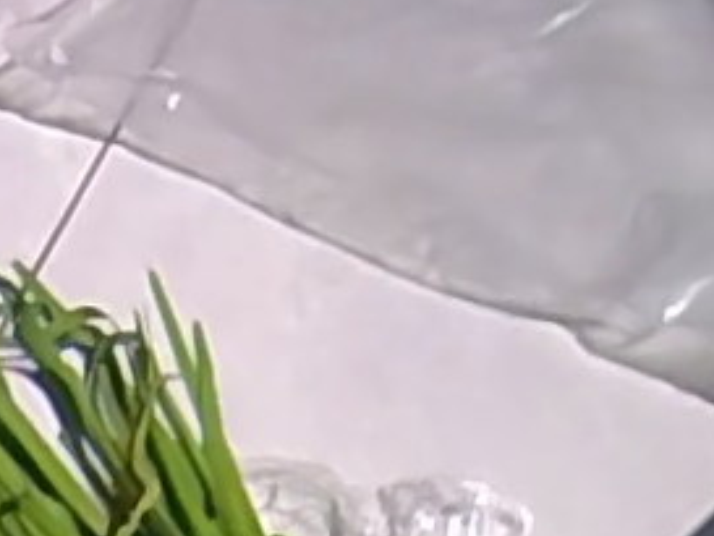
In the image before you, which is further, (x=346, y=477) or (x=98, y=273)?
(x=98, y=273)

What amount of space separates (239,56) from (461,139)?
3.86 inches

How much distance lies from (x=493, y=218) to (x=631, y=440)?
95 mm

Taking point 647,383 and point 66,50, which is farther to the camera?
point 66,50

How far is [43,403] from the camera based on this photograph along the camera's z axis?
19.26 inches

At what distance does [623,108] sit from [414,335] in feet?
0.414

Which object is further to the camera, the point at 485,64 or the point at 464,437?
the point at 485,64

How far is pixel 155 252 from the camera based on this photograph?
543 millimetres

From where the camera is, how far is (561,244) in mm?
513

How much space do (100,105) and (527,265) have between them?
0.175m

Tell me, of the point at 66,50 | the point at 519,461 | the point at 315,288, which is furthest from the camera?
the point at 66,50

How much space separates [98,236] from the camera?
0.555 metres

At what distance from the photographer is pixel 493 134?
0.553 m

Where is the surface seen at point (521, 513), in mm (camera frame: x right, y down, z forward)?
(47, 70, 444)

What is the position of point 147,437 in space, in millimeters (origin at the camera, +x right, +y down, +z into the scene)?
(-63, 51, 471)

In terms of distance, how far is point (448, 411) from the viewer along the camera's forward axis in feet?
1.574

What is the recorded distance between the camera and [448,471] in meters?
0.458

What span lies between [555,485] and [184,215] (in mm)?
172

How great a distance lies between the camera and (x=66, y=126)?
58.5 centimetres

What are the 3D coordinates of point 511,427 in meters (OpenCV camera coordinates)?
(0.047, 0.048, 0.472)

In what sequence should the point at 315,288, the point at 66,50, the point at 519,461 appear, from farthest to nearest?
the point at 66,50 > the point at 315,288 > the point at 519,461

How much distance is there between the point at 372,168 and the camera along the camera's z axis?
1.774ft

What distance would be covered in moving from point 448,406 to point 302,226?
93mm
